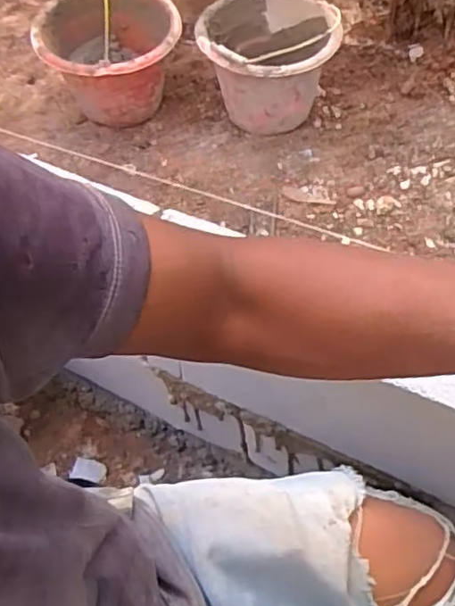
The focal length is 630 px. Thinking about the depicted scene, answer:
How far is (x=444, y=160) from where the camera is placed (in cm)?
133.6

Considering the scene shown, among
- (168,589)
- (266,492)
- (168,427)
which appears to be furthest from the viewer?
(168,427)

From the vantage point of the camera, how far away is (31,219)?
0.26m

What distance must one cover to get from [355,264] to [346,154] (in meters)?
1.10

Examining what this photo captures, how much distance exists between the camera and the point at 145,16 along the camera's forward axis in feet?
4.75

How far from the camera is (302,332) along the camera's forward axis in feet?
1.15

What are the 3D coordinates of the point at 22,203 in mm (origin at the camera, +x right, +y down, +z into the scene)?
(-84, -41, 260)

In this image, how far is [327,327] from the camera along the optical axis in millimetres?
346

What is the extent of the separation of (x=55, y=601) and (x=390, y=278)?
9.12 inches

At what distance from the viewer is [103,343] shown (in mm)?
301

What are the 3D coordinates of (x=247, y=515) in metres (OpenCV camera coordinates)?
(0.017, 0.185, 0.547)

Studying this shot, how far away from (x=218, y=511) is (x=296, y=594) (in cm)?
9.6

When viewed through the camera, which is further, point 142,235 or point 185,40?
point 185,40

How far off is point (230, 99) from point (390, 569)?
1072mm

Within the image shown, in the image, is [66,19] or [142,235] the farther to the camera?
[66,19]

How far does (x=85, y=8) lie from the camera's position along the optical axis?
148.6 cm

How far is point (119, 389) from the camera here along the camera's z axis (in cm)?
102.1

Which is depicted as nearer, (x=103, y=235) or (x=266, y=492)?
(x=103, y=235)

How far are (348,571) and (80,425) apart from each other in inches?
24.15

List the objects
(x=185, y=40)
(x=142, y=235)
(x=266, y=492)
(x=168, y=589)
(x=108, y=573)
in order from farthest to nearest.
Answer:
(x=185, y=40), (x=266, y=492), (x=168, y=589), (x=108, y=573), (x=142, y=235)

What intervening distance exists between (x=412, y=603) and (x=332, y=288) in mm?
393

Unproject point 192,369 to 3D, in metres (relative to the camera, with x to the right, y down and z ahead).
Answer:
(-0.045, 0.085, 0.810)

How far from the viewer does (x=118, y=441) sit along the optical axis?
3.357 ft
